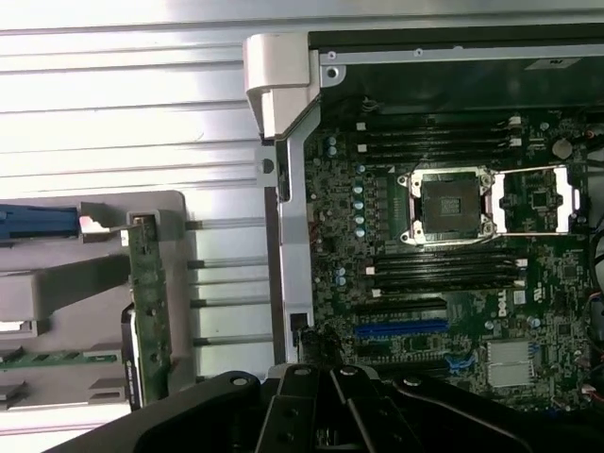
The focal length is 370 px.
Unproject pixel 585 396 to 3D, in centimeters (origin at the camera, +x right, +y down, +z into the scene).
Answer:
(28.9, 16.9, 37.3)

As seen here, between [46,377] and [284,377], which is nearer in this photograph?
[284,377]

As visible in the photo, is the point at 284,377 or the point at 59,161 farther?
the point at 59,161

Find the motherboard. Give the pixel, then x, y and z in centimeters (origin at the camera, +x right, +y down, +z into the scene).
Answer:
(444, 283), at (14.1, 5.2, 36.5)

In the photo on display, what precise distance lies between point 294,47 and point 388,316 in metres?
0.26

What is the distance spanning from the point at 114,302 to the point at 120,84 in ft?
0.72

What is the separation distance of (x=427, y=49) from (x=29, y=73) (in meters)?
0.38

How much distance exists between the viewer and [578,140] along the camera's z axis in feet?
1.19

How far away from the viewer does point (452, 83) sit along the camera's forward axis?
266 millimetres

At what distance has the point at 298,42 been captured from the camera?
206 mm

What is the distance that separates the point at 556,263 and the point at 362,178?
0.700 ft

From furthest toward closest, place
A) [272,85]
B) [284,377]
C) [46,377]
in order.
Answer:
[46,377] > [272,85] > [284,377]

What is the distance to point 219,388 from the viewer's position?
9.7 cm

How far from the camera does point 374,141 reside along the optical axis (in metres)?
0.35

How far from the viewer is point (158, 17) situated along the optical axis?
368 mm

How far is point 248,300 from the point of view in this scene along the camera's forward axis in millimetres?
380

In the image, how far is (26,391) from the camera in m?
0.37

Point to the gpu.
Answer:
(147, 303)

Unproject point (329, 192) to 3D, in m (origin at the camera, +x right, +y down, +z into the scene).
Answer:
(0.028, -0.037, 0.360)
